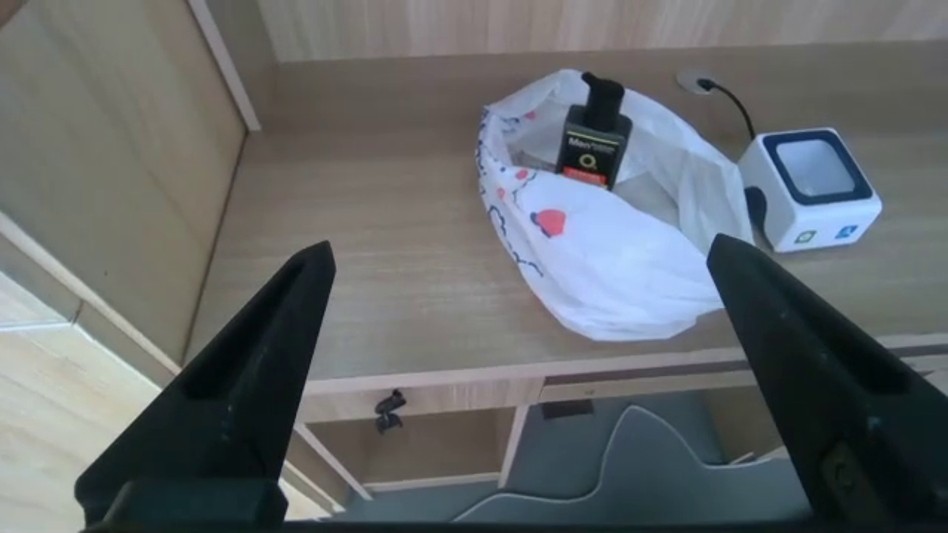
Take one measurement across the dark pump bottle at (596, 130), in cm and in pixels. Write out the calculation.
True span ≈ 5.8 cm
Endpoints: (567, 121), (626, 139)
Span in the image = √((626 - 567)² + (139 - 121)²) = 62 px
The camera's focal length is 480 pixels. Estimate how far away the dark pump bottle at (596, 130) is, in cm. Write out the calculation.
Depth = focal length × true span / span in the image = 480 × 5.8 / 62 = 44.9 cm
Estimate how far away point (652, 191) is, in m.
0.537
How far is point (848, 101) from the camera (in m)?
0.649
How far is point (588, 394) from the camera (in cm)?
54.6
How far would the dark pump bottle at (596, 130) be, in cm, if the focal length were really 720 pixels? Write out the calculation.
Depth = focal length × true span / span in the image = 720 × 5.8 / 62 = 67.4 cm
